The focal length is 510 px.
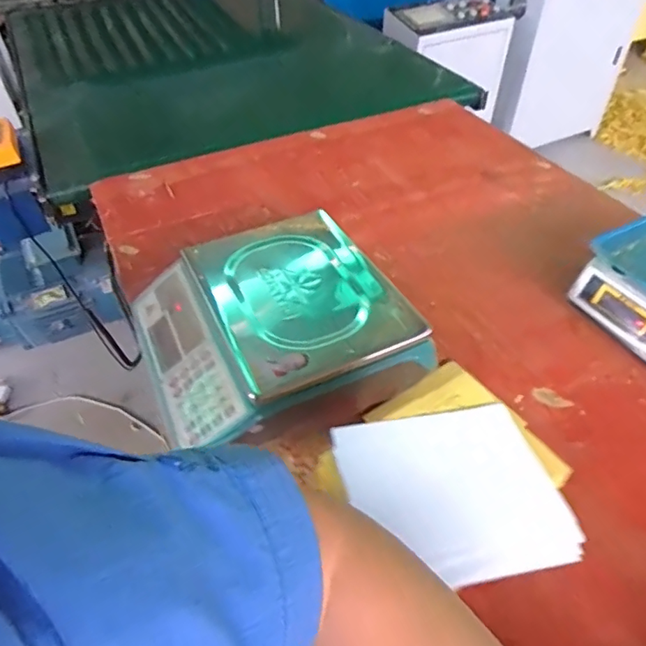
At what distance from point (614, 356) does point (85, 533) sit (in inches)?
27.71

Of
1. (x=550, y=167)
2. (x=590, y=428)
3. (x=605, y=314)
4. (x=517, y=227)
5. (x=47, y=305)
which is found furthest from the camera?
(x=47, y=305)

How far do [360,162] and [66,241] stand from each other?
84.0 cm

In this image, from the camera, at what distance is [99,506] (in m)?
0.199

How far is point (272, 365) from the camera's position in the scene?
559 mm

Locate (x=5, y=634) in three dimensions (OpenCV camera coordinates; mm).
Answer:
(-93, 92, 150)

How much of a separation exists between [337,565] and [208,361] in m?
0.385

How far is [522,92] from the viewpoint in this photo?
2.409 meters

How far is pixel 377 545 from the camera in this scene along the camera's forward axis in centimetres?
26.6

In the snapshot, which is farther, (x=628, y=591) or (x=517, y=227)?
(x=517, y=227)

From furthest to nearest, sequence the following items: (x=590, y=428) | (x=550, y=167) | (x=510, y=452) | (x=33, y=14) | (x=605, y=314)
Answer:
(x=33, y=14) > (x=550, y=167) > (x=605, y=314) > (x=590, y=428) > (x=510, y=452)

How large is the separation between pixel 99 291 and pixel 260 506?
138.7cm

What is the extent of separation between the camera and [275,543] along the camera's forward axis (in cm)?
23.7

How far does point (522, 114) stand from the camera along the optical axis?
250.5cm

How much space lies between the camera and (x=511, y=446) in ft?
1.380

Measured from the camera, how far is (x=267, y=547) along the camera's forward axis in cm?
23.2

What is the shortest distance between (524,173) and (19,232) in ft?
3.279

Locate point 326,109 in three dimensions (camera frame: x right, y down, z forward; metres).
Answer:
(0.013, -0.850, 2.034)

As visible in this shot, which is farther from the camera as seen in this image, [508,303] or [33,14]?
[33,14]

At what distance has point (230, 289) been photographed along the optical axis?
0.628m

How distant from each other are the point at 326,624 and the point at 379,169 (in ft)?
2.993

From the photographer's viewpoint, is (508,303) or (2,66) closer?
(508,303)

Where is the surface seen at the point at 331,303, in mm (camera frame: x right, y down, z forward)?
(10, -23, 612)
